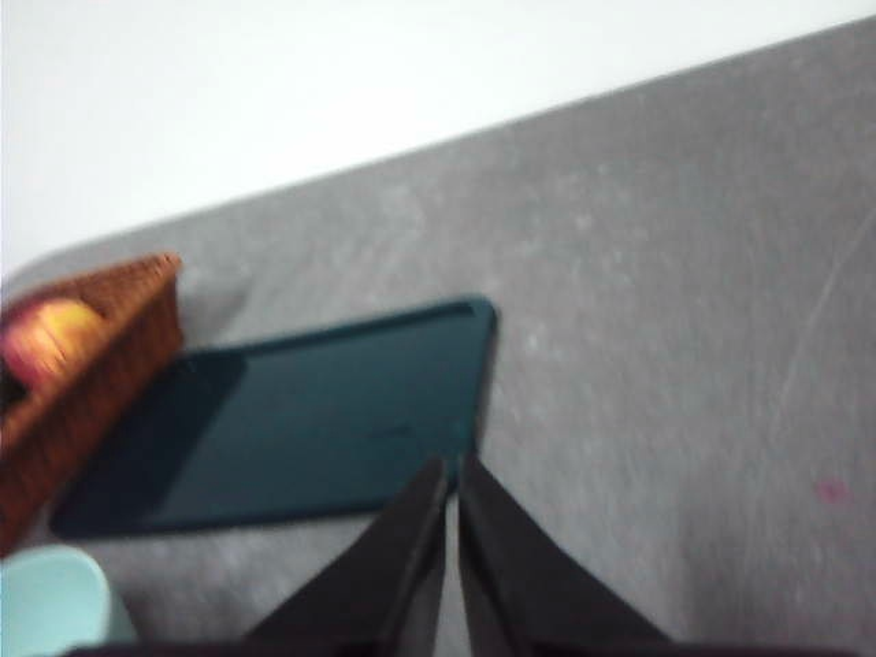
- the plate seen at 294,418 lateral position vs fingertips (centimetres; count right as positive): -9.3
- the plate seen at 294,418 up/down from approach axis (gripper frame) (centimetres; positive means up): -11.3
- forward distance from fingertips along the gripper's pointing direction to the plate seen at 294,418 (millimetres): 221
